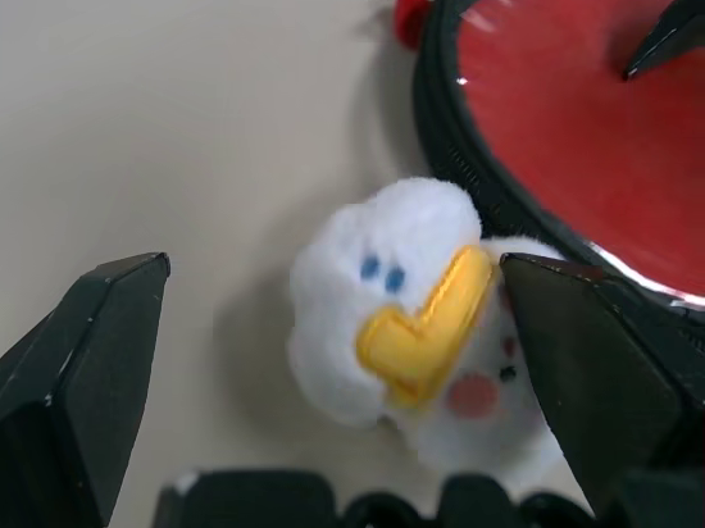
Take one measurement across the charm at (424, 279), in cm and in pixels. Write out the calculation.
Physical size ≈ 6.0 cm
Endpoints: (424, 177), (424, 463)
Size in the image = 463 - 177 = 286 px
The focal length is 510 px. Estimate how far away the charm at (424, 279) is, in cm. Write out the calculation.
Depth = focal length · physical size / size in the image = 510 · 6.0 / 286 = 10.7 cm
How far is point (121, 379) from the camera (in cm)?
7.5
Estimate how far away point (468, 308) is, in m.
0.101
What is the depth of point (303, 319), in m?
0.106
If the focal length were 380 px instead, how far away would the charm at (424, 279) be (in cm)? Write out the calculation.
Depth = focal length · physical size / size in the image = 380 · 6.0 / 286 = 8.0 cm
